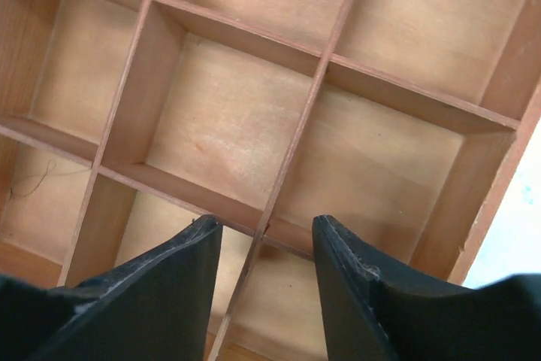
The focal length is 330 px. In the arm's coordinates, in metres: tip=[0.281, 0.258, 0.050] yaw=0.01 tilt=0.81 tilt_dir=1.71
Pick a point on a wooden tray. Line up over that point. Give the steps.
Wooden tray: at (266, 113)
Going straight down, the gripper lands at: (265, 220)
Error right in the image ≈ -0.004 m
Error up in the image ≈ 0.052 m
Image right, in the arm's axes = (cos(yaw), sin(yaw)) = (cos(0.01), sin(0.01)) = (1.000, 0.010)
Image up, in the arm's axes = (-sin(yaw), cos(yaw)) = (-0.010, 1.000)
Move = error right × image right + error up × image up = -0.004 × (1.000, 0.010) + 0.052 × (-0.010, 1.000) = (-0.005, 0.052) m
Target = tip + move = (0.281, 0.258) + (-0.005, 0.052) = (0.276, 0.310) m
Length of the move = √((-0.005)² + 0.052²) = 0.052 m
Already lined up (within 0.02 m)? 0.052 ≥ 0.02, so no
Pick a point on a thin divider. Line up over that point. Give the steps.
Thin divider: at (319, 74)
Going straight down, the gripper lands at: (265, 220)
Error right in the image ≈ 0.024 m
Error up in the image ≈ 0.061 m
Image right, in the arm's axes = (cos(yaw), sin(yaw)) = (cos(0.01), sin(0.01)) = (1.000, 0.010)
Image up, in the arm's axes = (-sin(yaw), cos(yaw)) = (-0.010, 1.000)
Move = error right × image right + error up × image up = 0.024 × (1.000, 0.010) + 0.061 × (-0.010, 1.000) = (0.023, 0.061) m
Target = tip + move = (0.281, 0.258) + (0.023, 0.061) = (0.304, 0.319) m
Length of the move = √(0.023² + 0.061²) = 0.065 m
Already lined up (within 0.02 m)? 0.065 ≥ 0.02, so no
